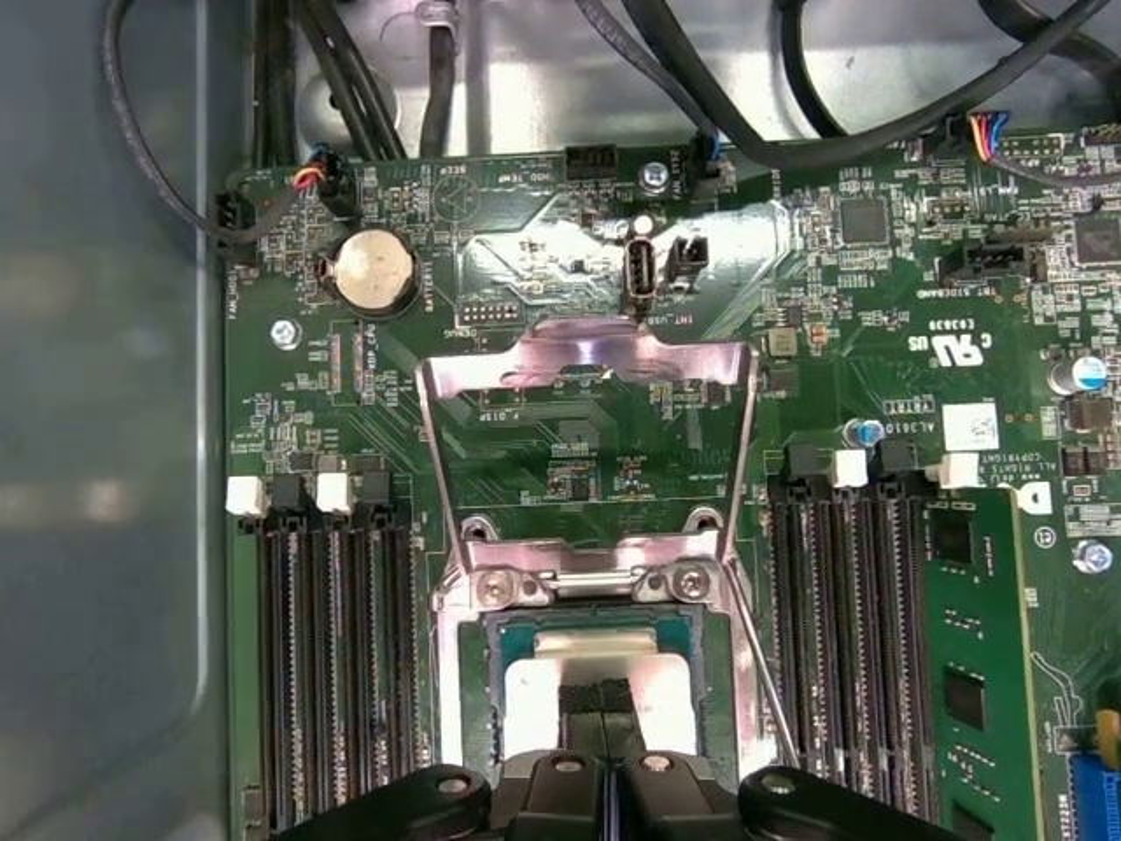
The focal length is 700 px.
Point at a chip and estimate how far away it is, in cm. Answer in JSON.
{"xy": [862, 214], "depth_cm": 17.3}
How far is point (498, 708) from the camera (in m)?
0.16
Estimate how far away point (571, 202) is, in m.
0.18
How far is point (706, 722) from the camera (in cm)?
16.4
